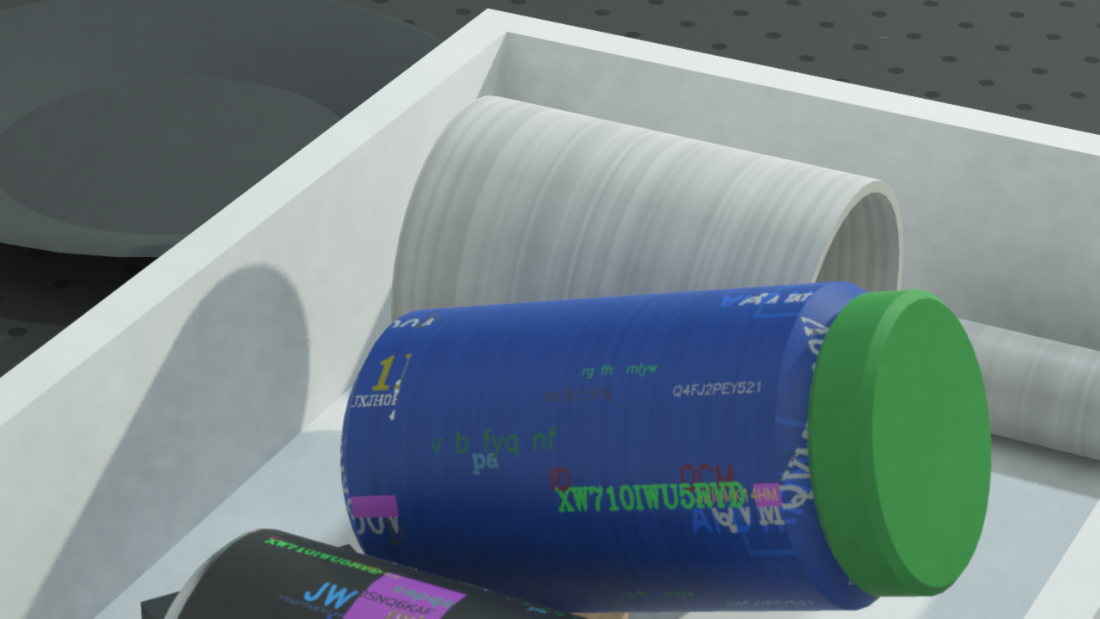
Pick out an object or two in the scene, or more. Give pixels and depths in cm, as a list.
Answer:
- jar (675, 449): 66.8 cm

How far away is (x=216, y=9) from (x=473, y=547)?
430 millimetres

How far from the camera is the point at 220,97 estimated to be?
3.451 feet

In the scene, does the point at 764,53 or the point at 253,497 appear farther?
the point at 764,53

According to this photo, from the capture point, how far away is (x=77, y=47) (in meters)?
1.069

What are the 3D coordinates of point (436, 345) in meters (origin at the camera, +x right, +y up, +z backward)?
(-0.026, -0.008, -0.713)

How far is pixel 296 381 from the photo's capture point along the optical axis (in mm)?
852

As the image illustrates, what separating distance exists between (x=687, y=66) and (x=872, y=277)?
4.32 inches

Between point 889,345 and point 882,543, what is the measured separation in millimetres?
42

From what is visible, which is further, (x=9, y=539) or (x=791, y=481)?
(x=9, y=539)

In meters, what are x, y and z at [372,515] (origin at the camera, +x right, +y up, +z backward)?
(-0.040, -0.046, -0.710)

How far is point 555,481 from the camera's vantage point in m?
0.683

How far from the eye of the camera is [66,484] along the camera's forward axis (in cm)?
75.3

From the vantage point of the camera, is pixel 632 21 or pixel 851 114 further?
pixel 632 21

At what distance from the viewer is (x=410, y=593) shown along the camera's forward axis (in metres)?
0.659

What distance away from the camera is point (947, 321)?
2.250 feet

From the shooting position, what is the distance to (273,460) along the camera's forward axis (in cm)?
84.8

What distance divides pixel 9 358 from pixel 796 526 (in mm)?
320
